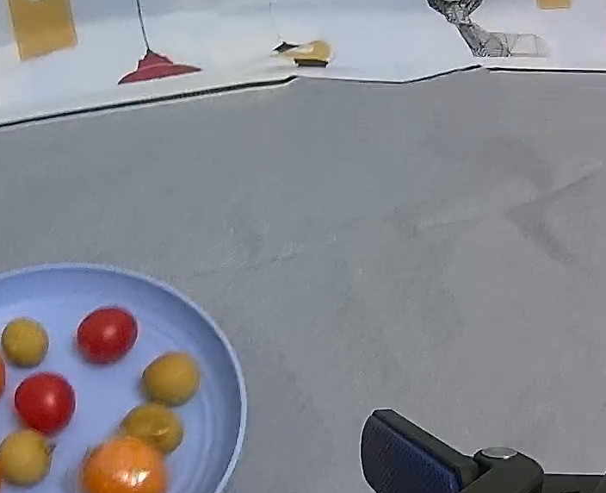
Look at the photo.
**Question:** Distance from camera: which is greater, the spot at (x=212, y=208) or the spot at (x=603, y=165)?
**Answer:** the spot at (x=603, y=165)

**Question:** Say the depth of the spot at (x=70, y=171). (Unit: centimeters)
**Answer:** 46.9 cm

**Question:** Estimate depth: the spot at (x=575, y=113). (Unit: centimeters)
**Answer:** 59.6 cm

